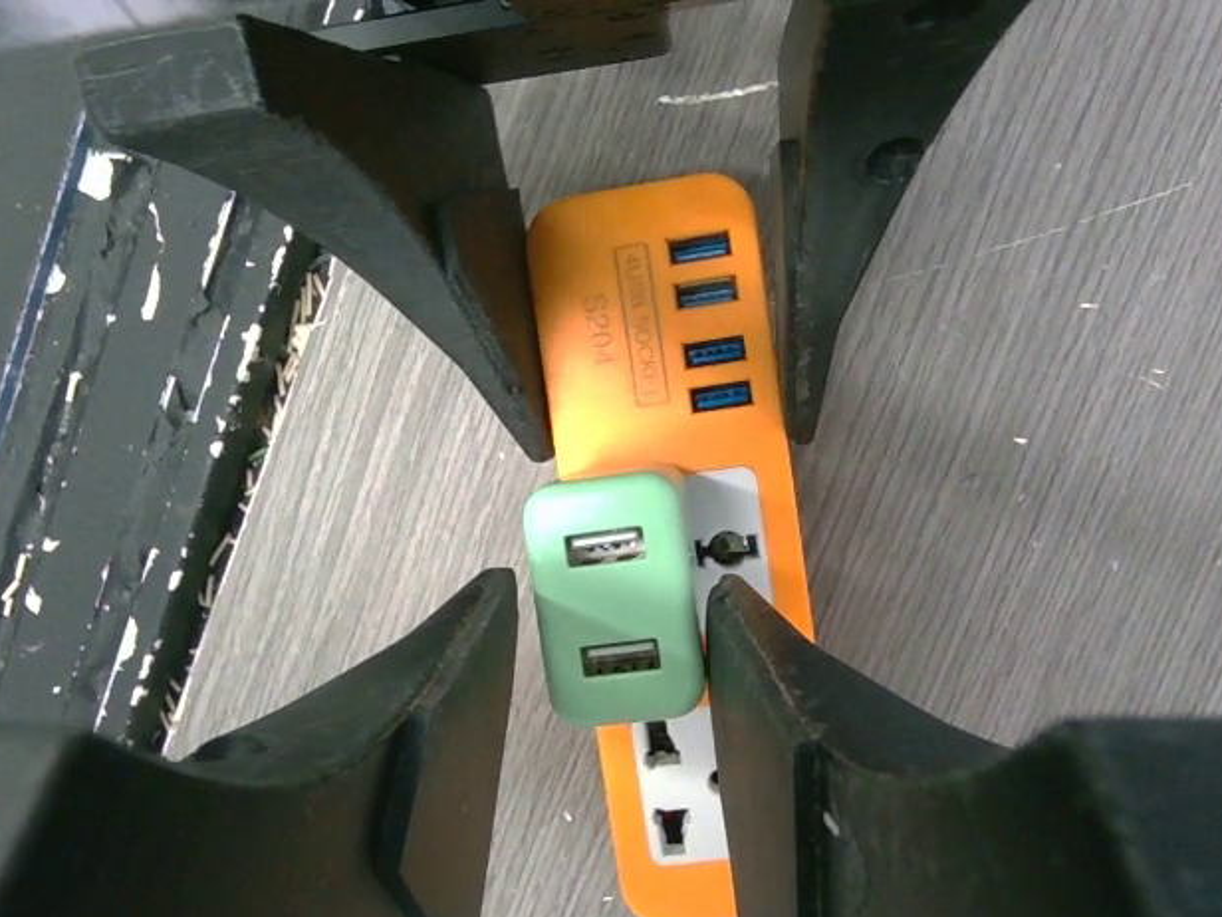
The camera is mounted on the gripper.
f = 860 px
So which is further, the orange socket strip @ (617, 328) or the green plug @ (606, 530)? orange socket strip
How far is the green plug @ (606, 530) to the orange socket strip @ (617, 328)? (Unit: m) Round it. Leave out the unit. 0.06
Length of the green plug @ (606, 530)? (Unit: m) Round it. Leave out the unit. 0.04
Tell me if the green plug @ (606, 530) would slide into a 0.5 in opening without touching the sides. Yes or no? No
